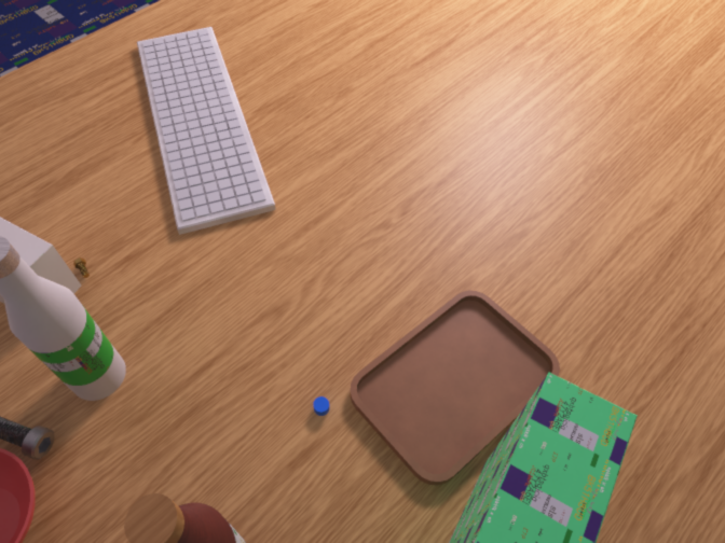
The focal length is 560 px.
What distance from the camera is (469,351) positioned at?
0.636 meters

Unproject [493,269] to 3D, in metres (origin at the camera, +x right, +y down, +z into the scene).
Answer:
(0.161, -0.002, 0.704)

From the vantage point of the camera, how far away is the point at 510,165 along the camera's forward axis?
0.807 metres

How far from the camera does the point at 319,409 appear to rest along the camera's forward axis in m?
0.584

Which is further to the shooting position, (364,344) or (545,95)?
(545,95)

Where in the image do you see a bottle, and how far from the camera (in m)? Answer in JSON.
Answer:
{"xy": [51, 322], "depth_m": 0.479}

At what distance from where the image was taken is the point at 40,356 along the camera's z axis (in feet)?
1.664

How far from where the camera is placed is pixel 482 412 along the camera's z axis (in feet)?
1.959

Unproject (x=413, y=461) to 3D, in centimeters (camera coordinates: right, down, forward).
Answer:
(5.0, 18.6, 55.5)

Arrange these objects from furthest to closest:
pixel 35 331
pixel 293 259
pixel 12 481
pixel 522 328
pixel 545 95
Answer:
1. pixel 545 95
2. pixel 293 259
3. pixel 522 328
4. pixel 12 481
5. pixel 35 331

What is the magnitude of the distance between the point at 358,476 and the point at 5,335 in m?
0.438

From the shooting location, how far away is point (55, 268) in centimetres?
62.7

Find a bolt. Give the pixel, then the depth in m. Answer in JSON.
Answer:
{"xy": [14, 433], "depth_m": 0.548}

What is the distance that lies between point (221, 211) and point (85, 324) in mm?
259

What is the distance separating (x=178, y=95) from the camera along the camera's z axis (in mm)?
863

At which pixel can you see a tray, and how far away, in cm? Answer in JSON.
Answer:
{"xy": [451, 385], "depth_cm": 61.3}

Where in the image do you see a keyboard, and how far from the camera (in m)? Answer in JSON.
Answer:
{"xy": [202, 133], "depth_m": 0.816}

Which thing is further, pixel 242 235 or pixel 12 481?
pixel 242 235

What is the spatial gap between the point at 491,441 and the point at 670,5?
904mm

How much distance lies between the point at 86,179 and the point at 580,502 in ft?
2.393

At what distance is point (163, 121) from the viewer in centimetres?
82.5
